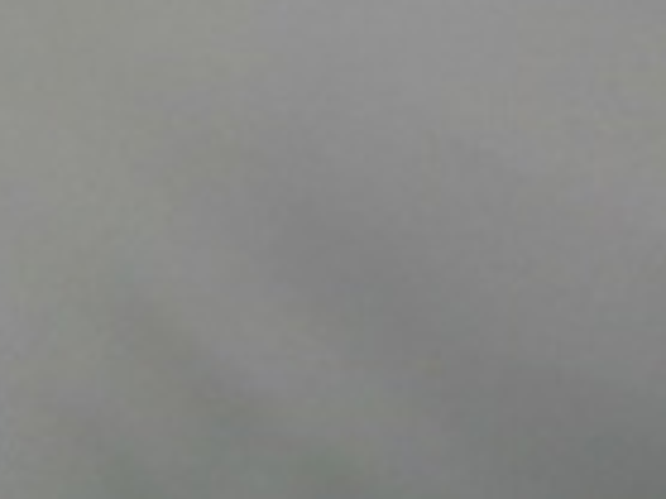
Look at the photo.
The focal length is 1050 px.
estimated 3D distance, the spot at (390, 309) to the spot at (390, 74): 5.2 centimetres.
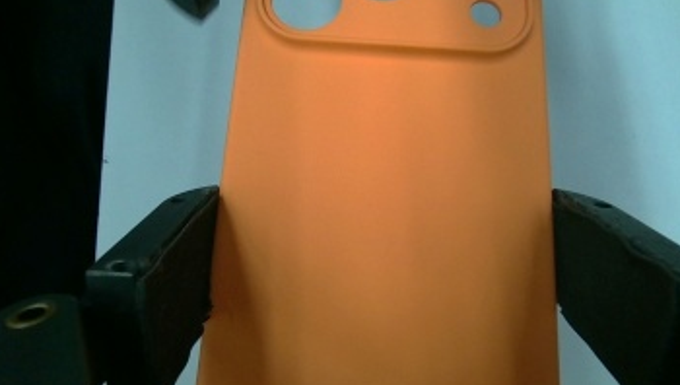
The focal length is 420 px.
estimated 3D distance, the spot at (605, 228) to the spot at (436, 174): 3.0 centimetres.
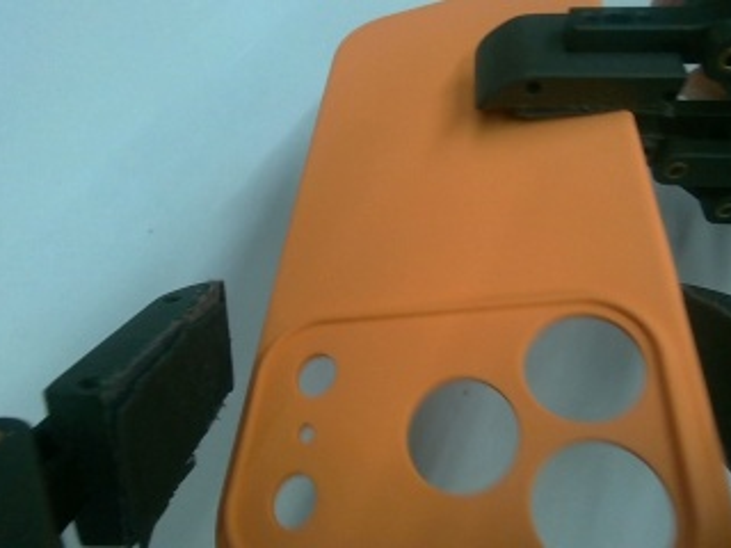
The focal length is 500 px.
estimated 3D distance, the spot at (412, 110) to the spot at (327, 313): 4.5 centimetres.
